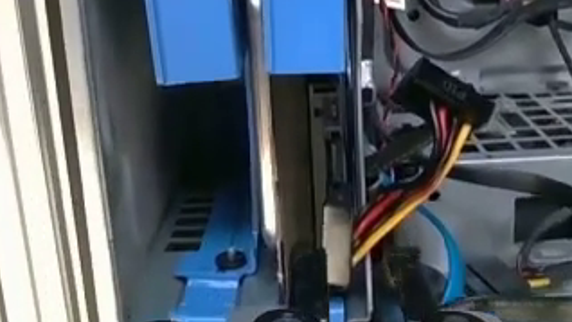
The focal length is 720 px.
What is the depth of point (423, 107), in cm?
18.9
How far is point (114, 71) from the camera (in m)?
0.205
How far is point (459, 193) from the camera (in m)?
0.253
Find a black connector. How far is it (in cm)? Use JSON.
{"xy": [427, 87], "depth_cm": 18.5}
